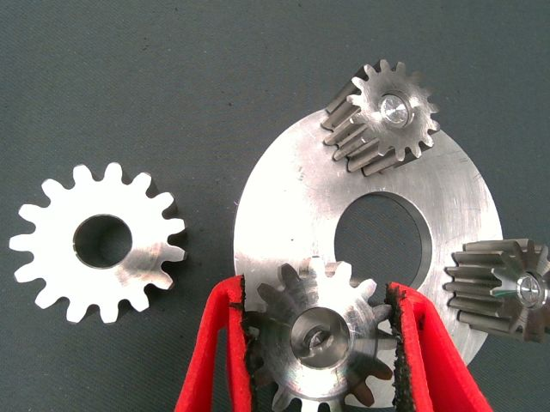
Between the spot at (341, 190) and the spot at (523, 156), what's the distance?
Options: 20 centimetres | 46 centimetres | 30 centimetres | 13 centimetres
13 centimetres
For this image, determine the depth of the spot at (412, 38).
Options: 19 centimetres | 13 centimetres
19 centimetres
What's the camera's distance to the spot at (341, 190)?
Options: 2 centimetres | 15 centimetres | 4 centimetres | 8 centimetres
15 centimetres
9 centimetres — is the spot at (353, 135) closer than that to the camera?
Options: No | Yes
No
Tell me the distance from the viewpoint to the spot at (424, 27).
Options: 13 centimetres | 9 centimetres | 19 centimetres | 6 centimetres
19 centimetres
Tell me how far into the scene the spot at (523, 156) sits, measured from the camera.
Options: 31 centimetres | 13 centimetres | 20 centimetres | 50 centimetres
20 centimetres
Is the spot at (1, 154) or is the spot at (302, 65) the farther one from the camera?
Options: the spot at (1, 154) | the spot at (302, 65)
the spot at (302, 65)
